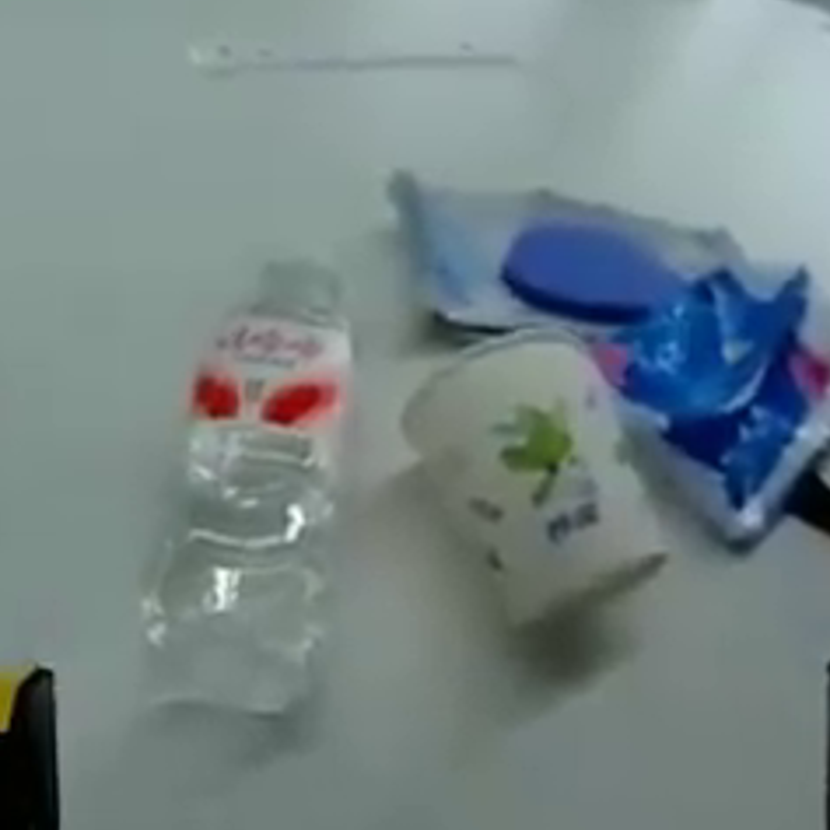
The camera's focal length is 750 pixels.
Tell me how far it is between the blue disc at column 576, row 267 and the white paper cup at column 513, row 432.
177 mm
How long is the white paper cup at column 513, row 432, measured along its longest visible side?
87 mm
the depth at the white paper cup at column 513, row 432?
227 mm
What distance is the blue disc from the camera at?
380 mm
